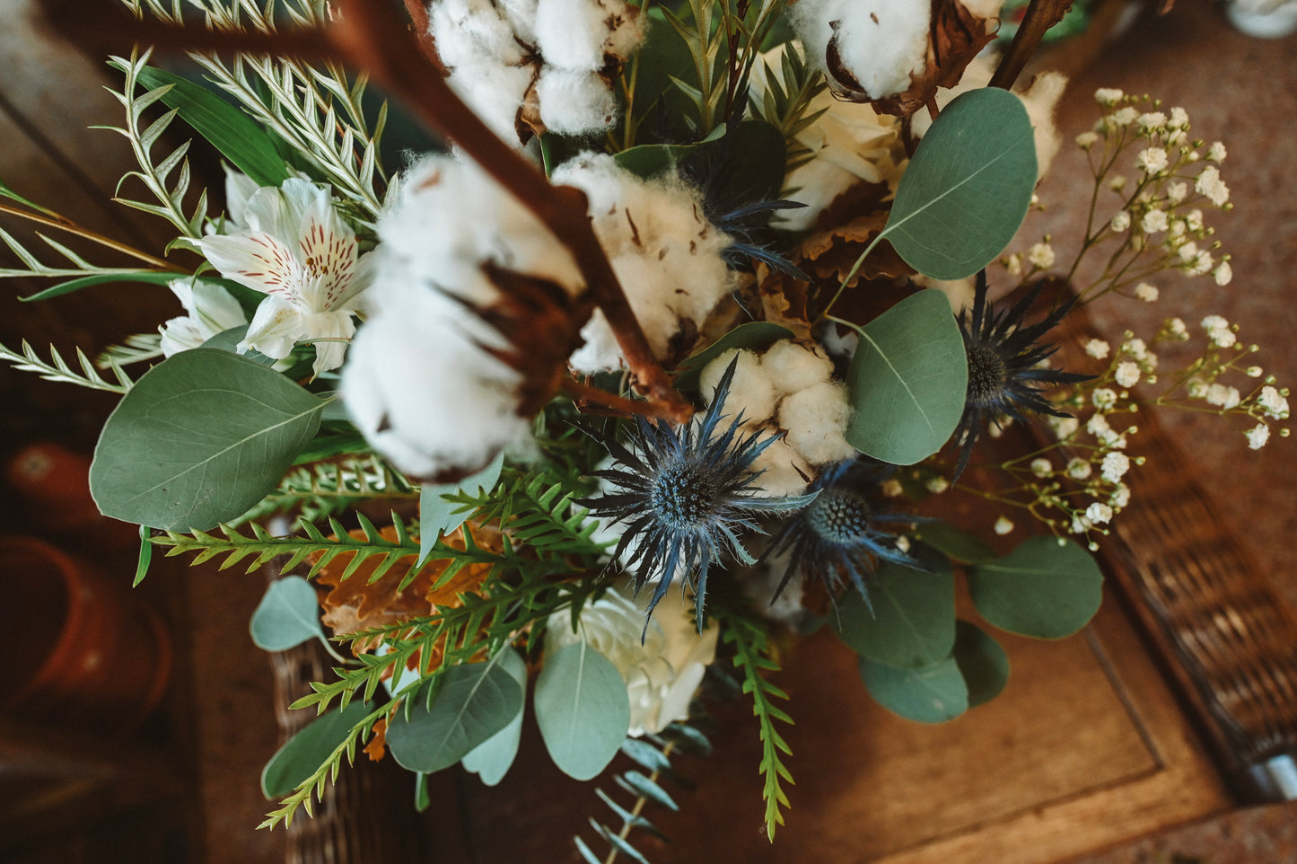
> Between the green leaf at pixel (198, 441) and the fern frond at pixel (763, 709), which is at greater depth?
It's the fern frond.
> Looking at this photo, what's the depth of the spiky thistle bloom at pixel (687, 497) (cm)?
22.2 cm.
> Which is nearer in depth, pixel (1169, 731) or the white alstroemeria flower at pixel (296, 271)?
The closer one is the white alstroemeria flower at pixel (296, 271).
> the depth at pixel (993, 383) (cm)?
It's about 25.5 cm away.
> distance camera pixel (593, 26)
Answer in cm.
19.2 cm or so.
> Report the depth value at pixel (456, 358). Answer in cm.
Approximately 13.3 cm.
